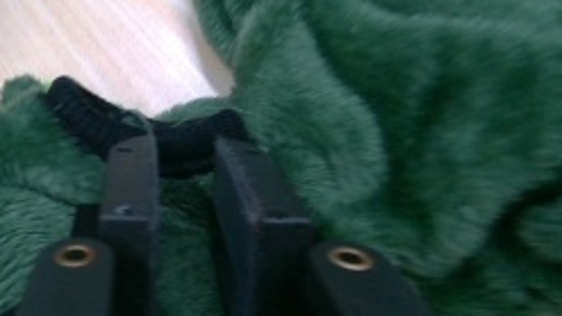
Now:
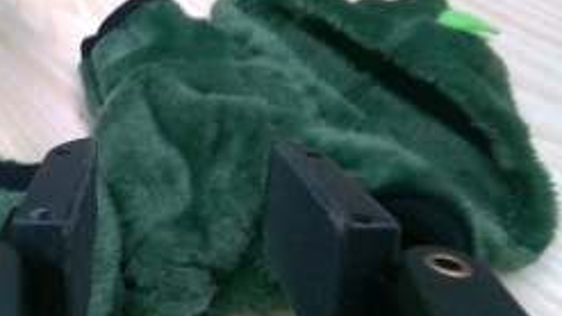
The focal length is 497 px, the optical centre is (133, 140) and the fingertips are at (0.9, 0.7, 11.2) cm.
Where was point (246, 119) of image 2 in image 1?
[498, 55]
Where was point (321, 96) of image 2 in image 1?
out of view
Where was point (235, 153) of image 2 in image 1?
[482, 107]
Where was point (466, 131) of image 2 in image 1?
out of view
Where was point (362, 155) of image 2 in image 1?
out of view
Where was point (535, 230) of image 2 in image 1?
out of view
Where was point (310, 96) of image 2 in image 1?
out of view
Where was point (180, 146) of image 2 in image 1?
[365, 94]
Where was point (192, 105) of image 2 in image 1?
[389, 32]
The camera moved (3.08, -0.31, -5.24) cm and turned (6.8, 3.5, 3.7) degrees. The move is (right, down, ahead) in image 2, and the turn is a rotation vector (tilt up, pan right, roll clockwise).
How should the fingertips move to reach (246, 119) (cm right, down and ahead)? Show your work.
Match in image 1: (498, 55)
Lens distortion: small
Without the rotation = (498, 55) rotated by (-6.8, -3.5, -3.7) degrees = (444, 96)
Disparity in x = 444 − 246 = 198 px
Pixels from centre = 444 − 133 = 311 px
Depth = (focal length × move right − pixels from centre × move ahead) ÷ disparity = (497 × 3.08 − 311 × (-5.24)) ÷ 198 = (1530.76 − (-1629.64)) ÷ 198 = 3160.4 ÷ 198 = 16.0 cm
Right of the camera = (x − centre x) × depth ÷ focal length = (246 − 133) × 16.0 ÷ 497 = 3.6 cm
Down from the camera = (y − centre y) × depth ÷ focal length = (119 − 140) × 16.0 ÷ 497 = -0.7 cm
From the fingertips = (right, down, depth) − fingertips = (3.6, -0.7, 16.0) − (0.9, 0.7, 11.2) = (2.7, -1.4, 4.8) cm
Between the fingers? no
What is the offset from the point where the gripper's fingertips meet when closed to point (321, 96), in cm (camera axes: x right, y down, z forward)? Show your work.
Match in image 1: out of view, so can't triangulate
Depth ≈ 17.9 cm
Right of the camera = (x − centre x) × depth ÷ focal length = (321 − 133) × 17.9 ÷ 497 = 6.8 cm
Down from the camera = (y − centre y) × depth ÷ focal length = (96 − 140) × 17.9 ÷ 497 = -1.6 cm
From the fingertips = (right, down, depth) − fingertips = (6.8, -1.6, 17.9) − (0.9, 0.7, 11.2) = (5.9, -2.3, 6.7) cm
Between the fingers? no
